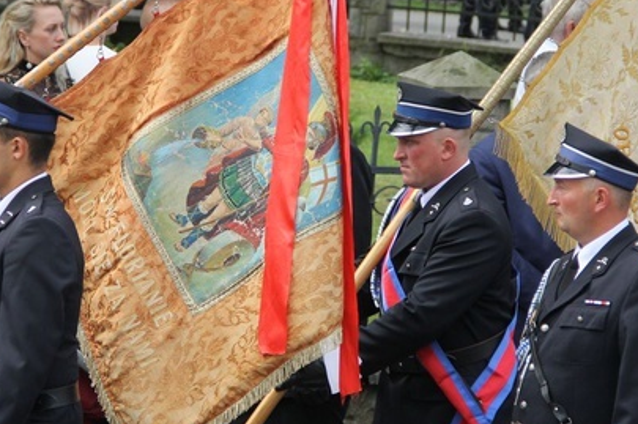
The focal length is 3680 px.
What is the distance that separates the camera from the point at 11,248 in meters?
10.8

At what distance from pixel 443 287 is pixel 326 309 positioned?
583mm

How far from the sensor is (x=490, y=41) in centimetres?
3656

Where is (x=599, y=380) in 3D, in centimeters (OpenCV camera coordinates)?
(85, 51, 1115)

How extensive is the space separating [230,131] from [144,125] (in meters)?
0.32

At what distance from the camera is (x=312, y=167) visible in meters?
12.1

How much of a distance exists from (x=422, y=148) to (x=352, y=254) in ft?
2.73

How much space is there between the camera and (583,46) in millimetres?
13094

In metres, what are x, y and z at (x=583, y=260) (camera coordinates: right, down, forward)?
(0.82, 0.15, 11.42)

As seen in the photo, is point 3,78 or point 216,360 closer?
point 216,360

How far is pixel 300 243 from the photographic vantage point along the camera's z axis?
12096 mm

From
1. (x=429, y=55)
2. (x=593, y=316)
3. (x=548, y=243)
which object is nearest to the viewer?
(x=593, y=316)

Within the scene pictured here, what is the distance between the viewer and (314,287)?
39.6ft

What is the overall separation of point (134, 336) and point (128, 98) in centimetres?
86

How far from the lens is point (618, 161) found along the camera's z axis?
11.2 metres

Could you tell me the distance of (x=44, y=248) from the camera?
10.8 m

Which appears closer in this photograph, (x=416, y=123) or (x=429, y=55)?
(x=416, y=123)

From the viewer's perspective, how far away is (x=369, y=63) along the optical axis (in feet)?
118

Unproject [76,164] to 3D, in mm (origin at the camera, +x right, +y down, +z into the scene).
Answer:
(-841, -164, 12759)

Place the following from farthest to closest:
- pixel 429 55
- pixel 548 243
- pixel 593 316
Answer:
pixel 429 55 > pixel 548 243 > pixel 593 316

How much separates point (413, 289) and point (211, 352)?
77 centimetres

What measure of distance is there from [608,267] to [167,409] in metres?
1.86

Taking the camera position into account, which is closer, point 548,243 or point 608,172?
point 608,172
